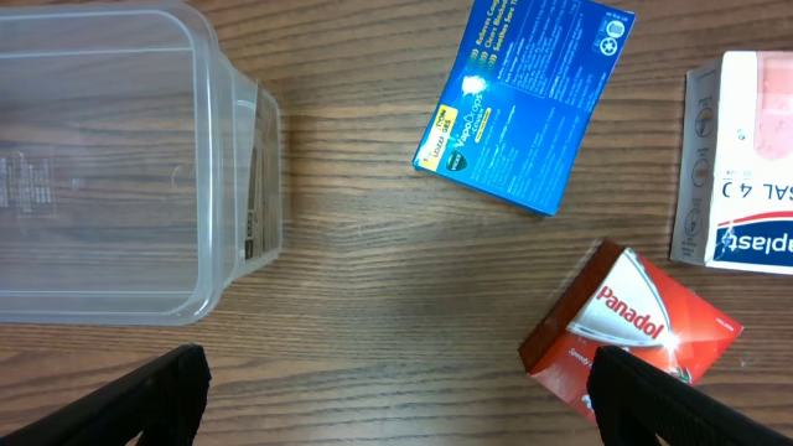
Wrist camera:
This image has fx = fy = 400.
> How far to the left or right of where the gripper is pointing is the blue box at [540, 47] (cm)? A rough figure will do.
right by 8 cm
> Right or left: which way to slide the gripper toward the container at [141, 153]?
left
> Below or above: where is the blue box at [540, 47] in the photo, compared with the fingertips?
above
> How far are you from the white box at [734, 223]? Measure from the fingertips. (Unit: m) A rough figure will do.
0.20 m
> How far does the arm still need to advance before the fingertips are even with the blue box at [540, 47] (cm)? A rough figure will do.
16 cm
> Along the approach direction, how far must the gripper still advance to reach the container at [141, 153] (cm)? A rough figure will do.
19 cm
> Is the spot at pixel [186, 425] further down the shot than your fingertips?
yes
